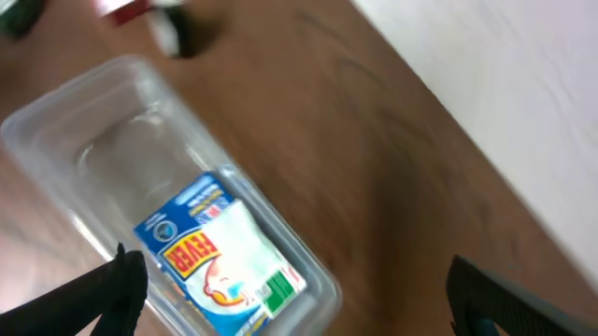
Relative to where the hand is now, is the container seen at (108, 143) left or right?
Left
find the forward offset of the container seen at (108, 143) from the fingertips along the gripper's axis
253 millimetres
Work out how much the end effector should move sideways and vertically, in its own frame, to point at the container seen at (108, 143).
Left 217 millimetres, down 48 millimetres
